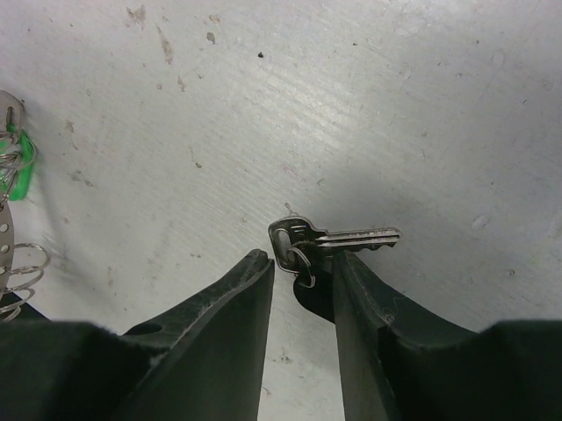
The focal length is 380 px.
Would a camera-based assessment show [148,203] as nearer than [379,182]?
No

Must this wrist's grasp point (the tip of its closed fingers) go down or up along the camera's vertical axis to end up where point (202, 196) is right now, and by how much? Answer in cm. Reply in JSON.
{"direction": "up", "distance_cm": 2.4}

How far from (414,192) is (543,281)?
51 mm

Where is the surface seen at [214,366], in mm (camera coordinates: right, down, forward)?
(-13, 30, 74)

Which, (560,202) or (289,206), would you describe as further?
(289,206)

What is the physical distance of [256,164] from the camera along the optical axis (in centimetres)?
15.0

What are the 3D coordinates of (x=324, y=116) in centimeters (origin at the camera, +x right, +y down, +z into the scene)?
(1.5, -3.2, 13.0)

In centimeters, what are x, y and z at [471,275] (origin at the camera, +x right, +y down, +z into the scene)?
(6.7, 2.3, 12.9)

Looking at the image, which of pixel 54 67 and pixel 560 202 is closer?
pixel 560 202

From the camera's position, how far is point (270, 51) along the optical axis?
0.425ft

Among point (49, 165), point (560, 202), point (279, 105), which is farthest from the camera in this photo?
point (49, 165)

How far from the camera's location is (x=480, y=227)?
12.2 cm

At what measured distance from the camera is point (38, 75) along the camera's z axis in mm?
181

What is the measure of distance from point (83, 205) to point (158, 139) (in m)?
0.069

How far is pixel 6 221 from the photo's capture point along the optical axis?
199mm

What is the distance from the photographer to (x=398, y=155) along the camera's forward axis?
0.408ft

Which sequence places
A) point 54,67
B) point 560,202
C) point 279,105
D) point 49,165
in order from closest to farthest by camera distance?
point 560,202 < point 279,105 < point 54,67 < point 49,165

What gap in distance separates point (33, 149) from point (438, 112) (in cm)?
19.6

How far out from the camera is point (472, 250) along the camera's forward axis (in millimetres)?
126

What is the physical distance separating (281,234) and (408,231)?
0.162 feet

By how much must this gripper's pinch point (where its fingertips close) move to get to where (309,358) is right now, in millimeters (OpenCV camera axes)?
(5, 52, 29)

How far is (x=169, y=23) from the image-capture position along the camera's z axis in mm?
142

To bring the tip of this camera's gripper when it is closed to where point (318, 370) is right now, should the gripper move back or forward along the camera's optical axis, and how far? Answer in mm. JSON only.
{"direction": "forward", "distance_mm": 30}

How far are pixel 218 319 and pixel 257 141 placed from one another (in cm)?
8.2

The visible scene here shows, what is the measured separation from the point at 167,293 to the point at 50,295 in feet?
0.337

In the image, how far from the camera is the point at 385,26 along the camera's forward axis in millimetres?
111

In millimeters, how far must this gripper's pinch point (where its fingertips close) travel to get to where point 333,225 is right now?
17
